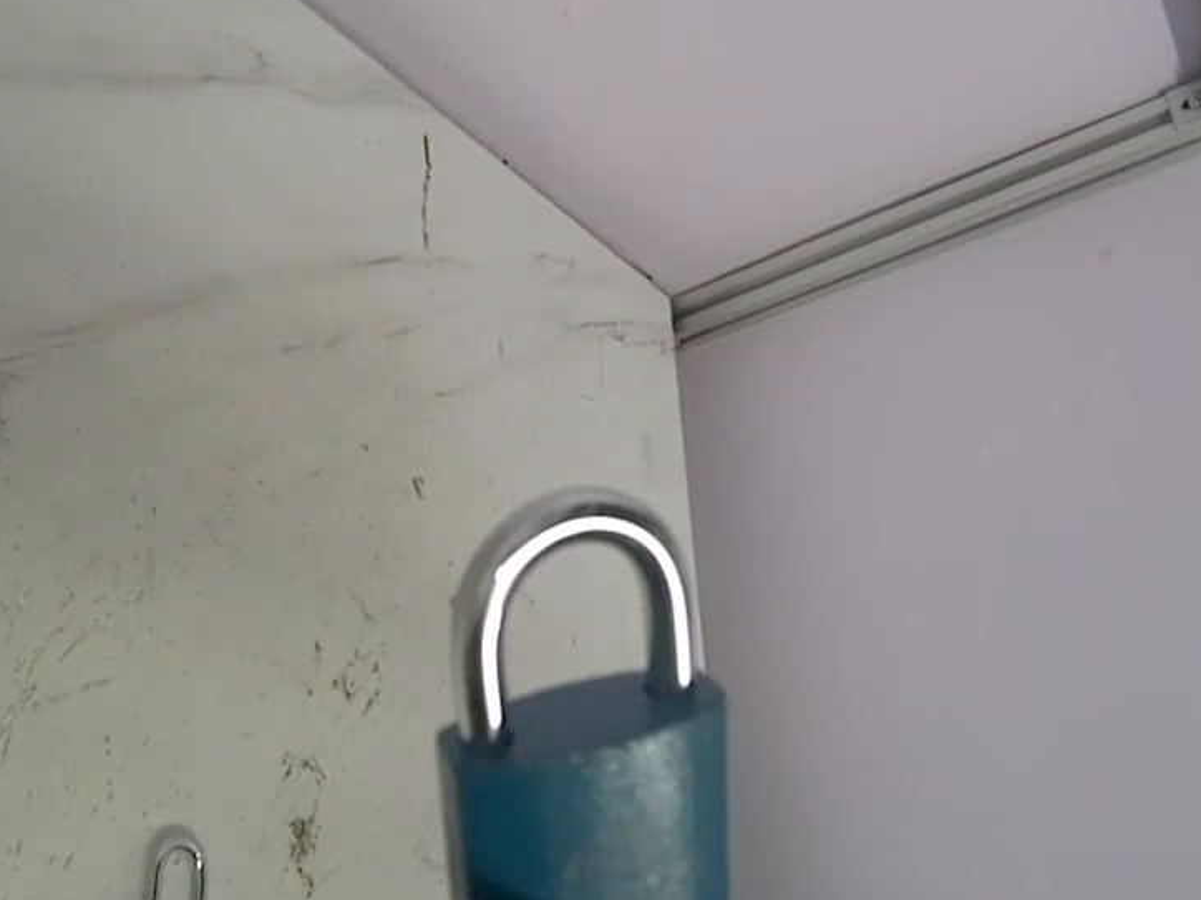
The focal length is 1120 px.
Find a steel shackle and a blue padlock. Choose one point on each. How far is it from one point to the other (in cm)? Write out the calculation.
Steel shackle: pixel (481, 713), depth ≈ 9.3 cm
Blue padlock: pixel (581, 768), depth ≈ 9.1 cm
Difference across the image ≈ 0.9 cm
Depth difference = 9.3 − 9.1 = 0.2 cm
Distance = √(difference across the image² + depth difference²) = √(0.9² + 0.2²) = 0.9 cm
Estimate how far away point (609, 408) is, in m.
0.72
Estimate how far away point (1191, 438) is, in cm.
66.2
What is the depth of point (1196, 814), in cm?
61.5
